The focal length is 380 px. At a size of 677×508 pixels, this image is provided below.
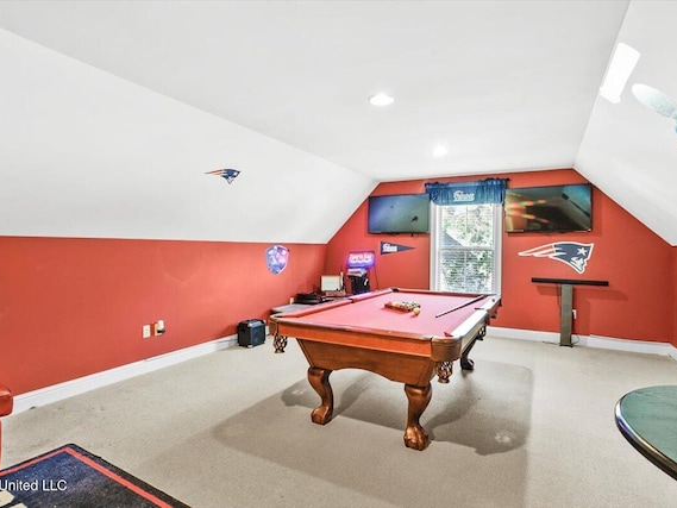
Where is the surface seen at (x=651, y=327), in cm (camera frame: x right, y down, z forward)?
(382, 90, 463)

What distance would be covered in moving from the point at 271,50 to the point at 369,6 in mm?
665

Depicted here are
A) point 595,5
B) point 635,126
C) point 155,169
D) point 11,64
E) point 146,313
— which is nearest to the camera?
point 595,5

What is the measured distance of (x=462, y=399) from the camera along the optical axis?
320cm

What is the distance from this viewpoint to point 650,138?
2558 mm

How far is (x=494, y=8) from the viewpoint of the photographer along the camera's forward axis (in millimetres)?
1763

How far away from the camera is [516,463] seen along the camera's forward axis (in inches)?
88.7

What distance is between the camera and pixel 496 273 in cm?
548

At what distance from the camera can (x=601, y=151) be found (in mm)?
3562

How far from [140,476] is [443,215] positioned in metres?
5.00

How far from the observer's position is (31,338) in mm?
3063

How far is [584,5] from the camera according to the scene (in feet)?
5.62

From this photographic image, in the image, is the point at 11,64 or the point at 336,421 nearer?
the point at 11,64

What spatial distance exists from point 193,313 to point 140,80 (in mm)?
2654

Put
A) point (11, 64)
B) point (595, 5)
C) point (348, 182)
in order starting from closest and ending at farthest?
1. point (595, 5)
2. point (11, 64)
3. point (348, 182)

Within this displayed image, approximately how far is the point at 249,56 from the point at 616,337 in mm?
5276

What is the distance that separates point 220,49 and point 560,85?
7.24 feet

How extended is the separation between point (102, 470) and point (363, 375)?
226 centimetres

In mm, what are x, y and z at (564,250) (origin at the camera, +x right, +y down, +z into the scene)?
(3031, -48, 5091)

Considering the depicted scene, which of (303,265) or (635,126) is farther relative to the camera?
(303,265)

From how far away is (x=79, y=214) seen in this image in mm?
3200

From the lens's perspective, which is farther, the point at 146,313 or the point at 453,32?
the point at 146,313

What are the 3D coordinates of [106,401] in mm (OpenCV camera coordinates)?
(-1881, 1197, 3125)
